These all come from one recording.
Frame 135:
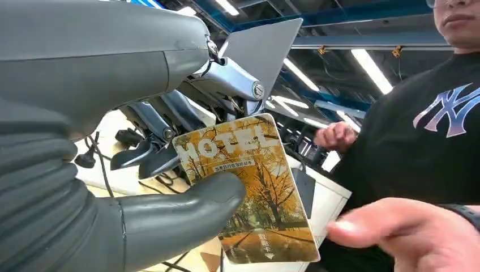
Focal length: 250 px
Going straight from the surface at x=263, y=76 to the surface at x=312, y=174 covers 22.5 centimeters.
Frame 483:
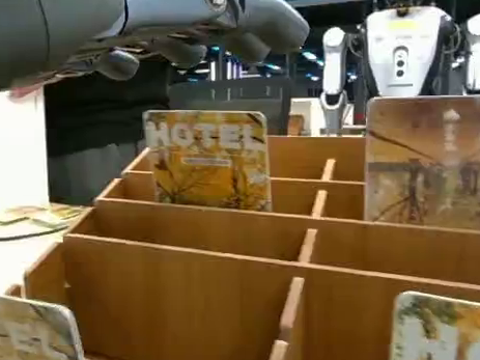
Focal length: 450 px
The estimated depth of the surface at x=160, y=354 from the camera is 16.9 centimeters.
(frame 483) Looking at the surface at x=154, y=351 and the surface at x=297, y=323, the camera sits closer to the surface at x=297, y=323.
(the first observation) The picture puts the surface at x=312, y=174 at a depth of 41.4 centimeters.
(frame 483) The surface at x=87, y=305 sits 17.5 centimeters from the camera.
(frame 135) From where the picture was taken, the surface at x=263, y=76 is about 51.3 centimeters away.
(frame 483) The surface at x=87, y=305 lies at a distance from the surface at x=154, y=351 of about 3.2 centimeters.
